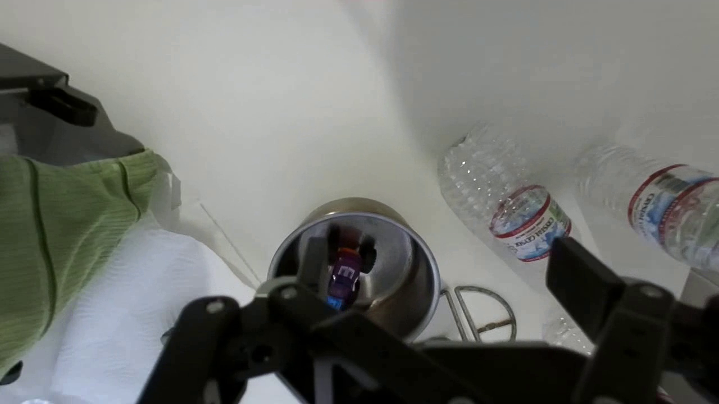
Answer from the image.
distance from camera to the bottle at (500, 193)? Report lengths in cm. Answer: 37.7
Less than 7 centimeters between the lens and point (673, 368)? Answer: Nope.
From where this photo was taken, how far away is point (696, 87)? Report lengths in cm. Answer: 38.6
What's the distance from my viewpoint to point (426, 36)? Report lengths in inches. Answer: 14.5
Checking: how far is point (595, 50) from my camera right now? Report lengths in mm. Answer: 374
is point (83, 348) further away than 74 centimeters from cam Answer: Nope.
